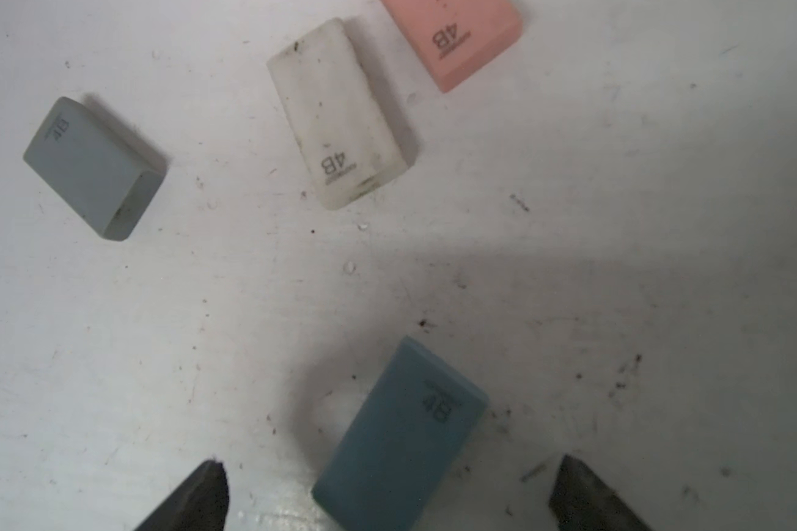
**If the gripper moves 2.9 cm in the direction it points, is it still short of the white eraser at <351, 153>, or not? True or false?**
true

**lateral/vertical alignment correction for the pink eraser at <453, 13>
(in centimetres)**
1.6 cm right and 9.1 cm up

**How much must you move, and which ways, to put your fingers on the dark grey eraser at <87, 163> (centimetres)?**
9.6 cm left, 5.2 cm up and 6.3 cm forward

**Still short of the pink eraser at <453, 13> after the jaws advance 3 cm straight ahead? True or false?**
true

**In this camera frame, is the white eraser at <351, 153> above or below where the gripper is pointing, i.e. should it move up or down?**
up

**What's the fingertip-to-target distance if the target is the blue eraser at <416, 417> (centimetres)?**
about 1.4 cm

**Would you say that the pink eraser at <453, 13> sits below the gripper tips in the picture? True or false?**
false

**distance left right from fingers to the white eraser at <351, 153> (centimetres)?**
1.1 cm left

